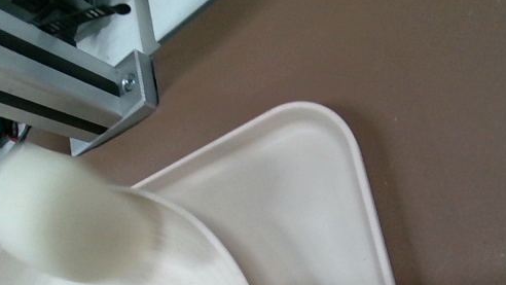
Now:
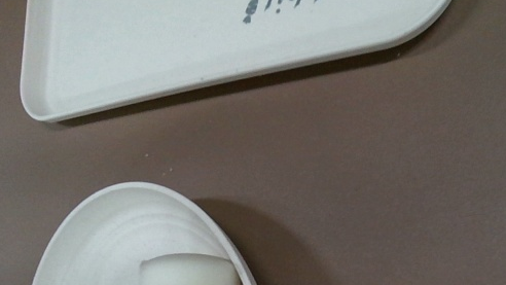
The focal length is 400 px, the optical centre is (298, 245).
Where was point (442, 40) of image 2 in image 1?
out of view
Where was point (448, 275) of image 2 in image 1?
out of view
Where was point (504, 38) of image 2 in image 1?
out of view
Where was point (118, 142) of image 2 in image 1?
out of view
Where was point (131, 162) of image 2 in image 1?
out of view
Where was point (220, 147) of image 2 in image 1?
out of view
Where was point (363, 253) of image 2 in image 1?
out of view
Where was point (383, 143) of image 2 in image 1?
out of view
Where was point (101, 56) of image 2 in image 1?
out of view
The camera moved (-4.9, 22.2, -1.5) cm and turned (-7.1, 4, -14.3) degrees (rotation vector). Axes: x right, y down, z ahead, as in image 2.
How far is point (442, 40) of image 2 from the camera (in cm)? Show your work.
Same point in image 1: out of view, so can't triangulate
Depth ≈ 17.5 cm
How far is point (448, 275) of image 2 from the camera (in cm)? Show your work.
Same point in image 1: out of view, so can't triangulate
Depth ≈ 16.6 cm
